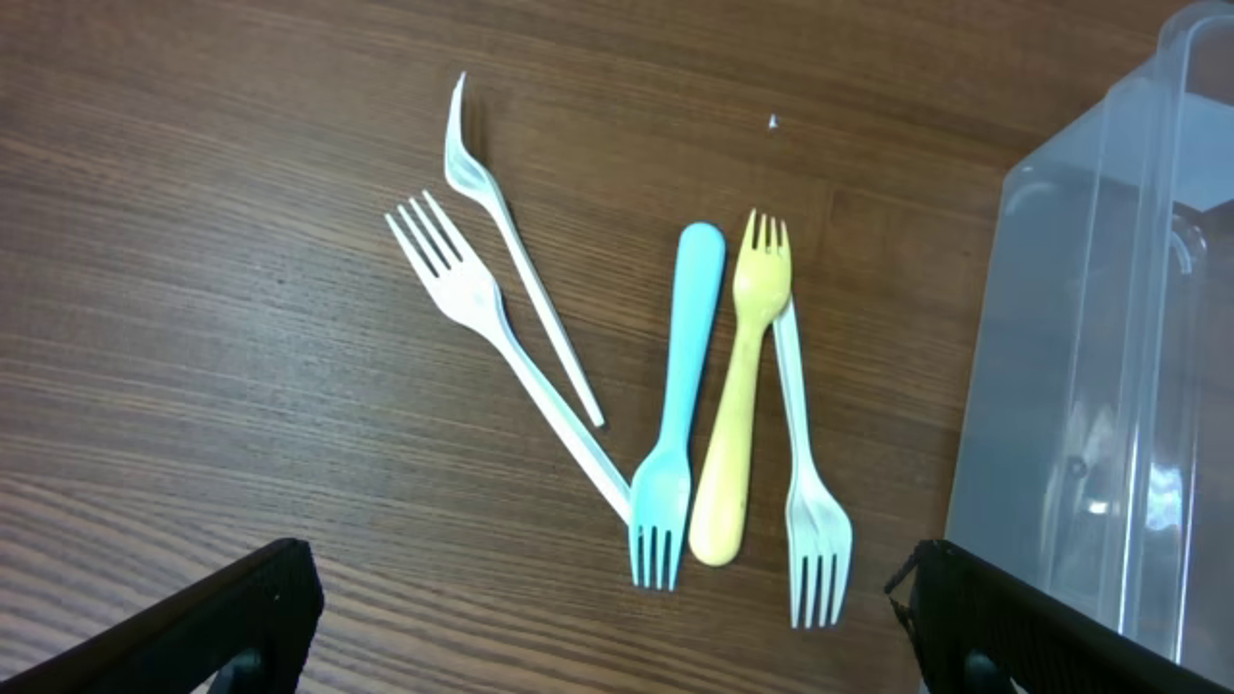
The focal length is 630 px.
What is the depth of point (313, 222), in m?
0.274
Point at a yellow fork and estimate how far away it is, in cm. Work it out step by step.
Position in the image: (764, 261)
Edge pixels: (712, 563), (774, 218)
Apparent size = √((774 - 712)² + (563 - 218)²) = 351 px
Physical size ≈ 15.8 cm
Depth = focal length × physical size / apparent size = 630 × 15.8 / 351 = 28.4 cm
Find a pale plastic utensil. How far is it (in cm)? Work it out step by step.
Position in the image: (662, 479)
Edge pixels: (646, 587), (699, 225)
Apparent size = √((699 - 646)² + (587 - 225)²) = 366 px
Physical size ≈ 15.9 cm
Depth = focal length × physical size / apparent size = 630 × 15.9 / 366 = 27.4 cm
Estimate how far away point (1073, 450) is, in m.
0.221
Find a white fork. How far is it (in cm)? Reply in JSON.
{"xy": [452, 270], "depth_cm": 27.3}
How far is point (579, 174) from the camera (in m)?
0.292
